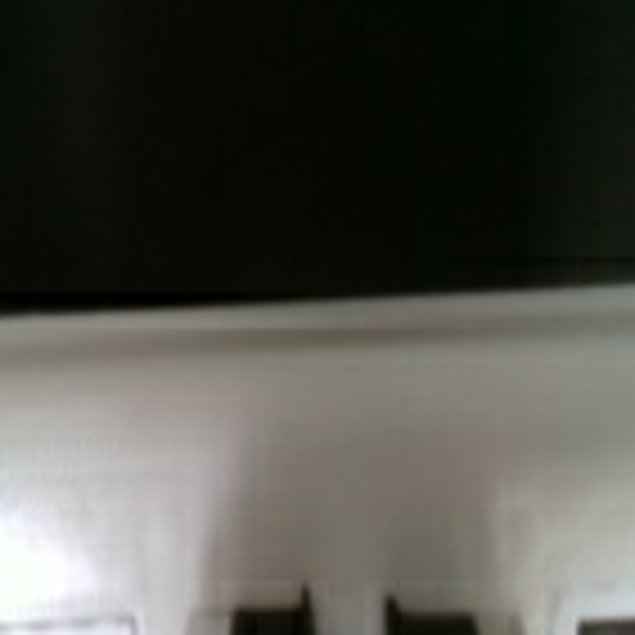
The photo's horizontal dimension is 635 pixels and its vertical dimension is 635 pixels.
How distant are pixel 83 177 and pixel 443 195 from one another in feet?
0.223

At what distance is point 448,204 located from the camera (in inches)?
5.40

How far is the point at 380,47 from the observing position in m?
0.131

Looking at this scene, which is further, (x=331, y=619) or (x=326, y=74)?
(x=326, y=74)

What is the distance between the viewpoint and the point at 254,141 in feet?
0.433

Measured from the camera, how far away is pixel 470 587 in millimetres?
85

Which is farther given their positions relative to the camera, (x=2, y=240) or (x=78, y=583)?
(x=2, y=240)

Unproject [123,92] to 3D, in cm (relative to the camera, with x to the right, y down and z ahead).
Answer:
(-3.5, -2.3, 12.9)

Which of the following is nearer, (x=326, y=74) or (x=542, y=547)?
(x=542, y=547)

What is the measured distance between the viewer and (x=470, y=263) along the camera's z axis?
0.458 feet

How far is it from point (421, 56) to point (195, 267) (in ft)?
0.158

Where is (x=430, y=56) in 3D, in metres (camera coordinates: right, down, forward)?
(0.021, -0.027, 0.131)

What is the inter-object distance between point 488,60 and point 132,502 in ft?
0.274

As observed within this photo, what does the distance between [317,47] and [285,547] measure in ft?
0.209

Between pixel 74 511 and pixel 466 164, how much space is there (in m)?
0.084

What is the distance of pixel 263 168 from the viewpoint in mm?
133

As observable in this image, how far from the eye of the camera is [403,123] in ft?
0.438

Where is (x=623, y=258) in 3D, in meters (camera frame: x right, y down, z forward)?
(0.060, -0.007, 0.142)

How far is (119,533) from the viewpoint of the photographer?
81 mm

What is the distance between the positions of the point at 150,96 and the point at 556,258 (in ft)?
0.262

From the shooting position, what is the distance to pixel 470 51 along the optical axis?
0.132m
